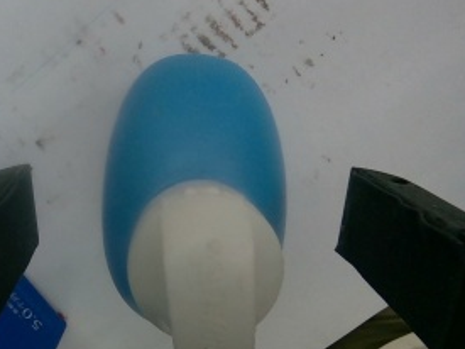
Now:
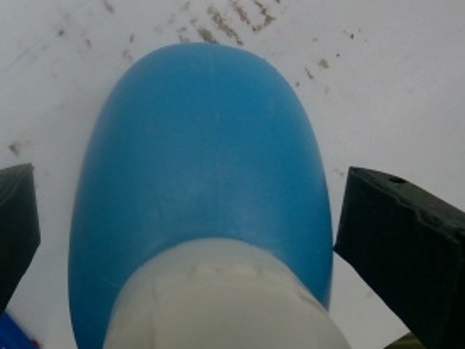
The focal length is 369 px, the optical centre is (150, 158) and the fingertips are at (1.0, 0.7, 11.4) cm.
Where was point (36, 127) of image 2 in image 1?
[58, 125]
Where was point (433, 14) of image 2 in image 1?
[406, 15]
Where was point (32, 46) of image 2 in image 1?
[55, 54]
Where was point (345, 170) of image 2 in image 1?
[342, 165]
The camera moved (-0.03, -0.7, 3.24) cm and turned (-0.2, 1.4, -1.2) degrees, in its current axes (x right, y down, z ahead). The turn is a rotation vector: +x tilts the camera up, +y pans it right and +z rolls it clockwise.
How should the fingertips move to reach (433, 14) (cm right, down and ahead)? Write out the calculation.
In image 1: (406, 15)
Lens distortion: small
Corrected for the turn = (406, 15) rotated by (0.2, -1.4, 1.2) degrees = (396, 21)
Shift in x = 396 - 433 = -37 px
Pixels from centre = 396 - 150 = 246 px
Depth = (focal length * move right - pixels from centre * move ahead) / shift = (369 * (-0.03) - 246 * 3.24) / (-37) = (-11.07 - 797.04) / (-37) = -808.11 / (-37) = 21.8 cm
Right of the camera: about 16.9 cm
Down from the camera: about -8.6 cm
From the fingertips = (right, down, depth) - fingertips = (16.9, -8.6, 21.8) - (1.0, 0.7, 11.4) = (15.9, -9.3, 10.4) cm
Between the fingers? no
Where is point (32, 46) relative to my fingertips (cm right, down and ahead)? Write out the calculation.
In image 1: (55, 54)
Lens distortion: small
Corrected for the turn = (55, 54) rotated by (0.2, -1.4, 1.2) degrees = (47, 50)
Shift in x = 47 - 32 = 15 px
Pixels from centre = 47 - 150 = -103 px
Depth = (focal length * move right - pixels from centre * move ahead) / shift = (369 * (-0.03) - (-103) * 3.24) / 15 = (-11.07 - (-333.72)) / 15 = 322.65 / 15 = 21.5 cm
Right of the camera = (x - centre x) * depth / focal length = (32 - 150) * 21.5 / 369 = -6.9 cm
Down from the camera = (y - centre y) * depth / focal length = (46 - 158) * 21.5 / 369 = -6.5 cm
From the fingertips = (right, down, depth) - fingertips = (-6.9, -6.5, 21.5) - (1.0, 0.7, 11.4) = (-7.9, -7.2, 10.1) cm
Between the fingers? no
